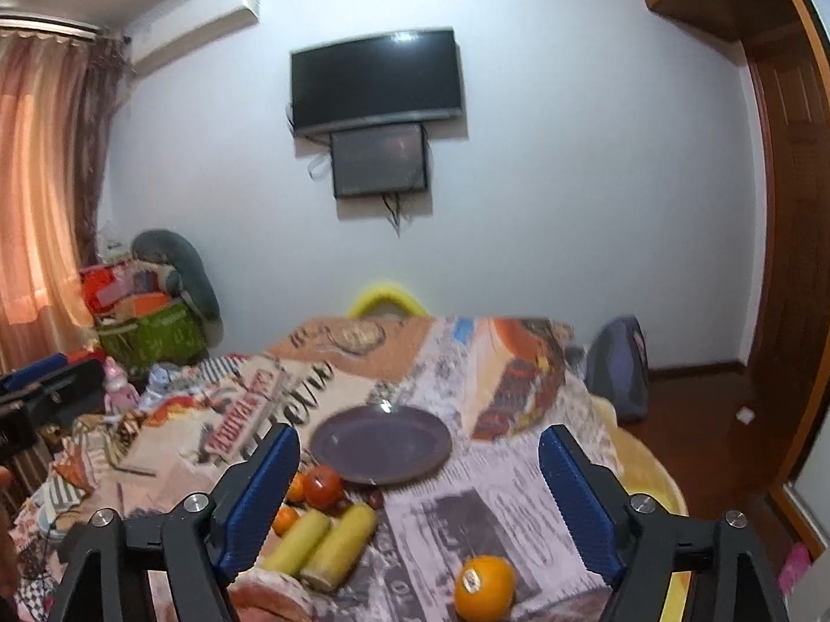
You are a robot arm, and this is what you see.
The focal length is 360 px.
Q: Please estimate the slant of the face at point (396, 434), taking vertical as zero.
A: 85 degrees
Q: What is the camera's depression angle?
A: 17 degrees
